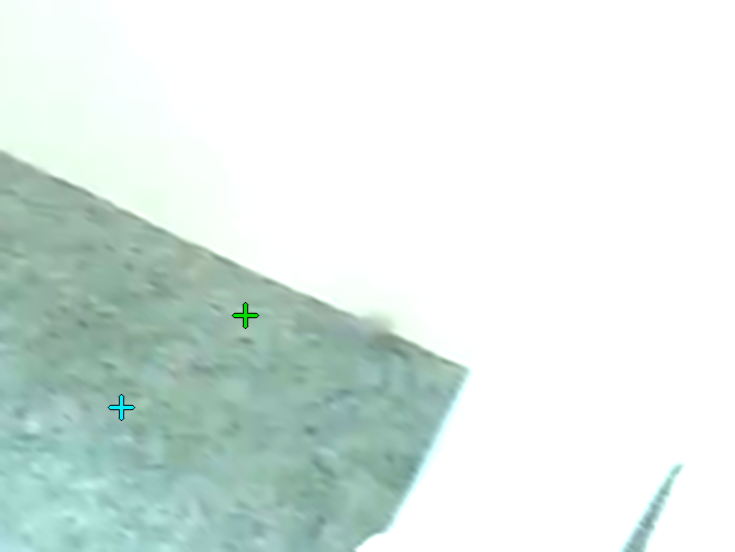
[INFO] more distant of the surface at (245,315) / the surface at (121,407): surface at (245,315)
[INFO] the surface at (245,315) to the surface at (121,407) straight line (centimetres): 6.5
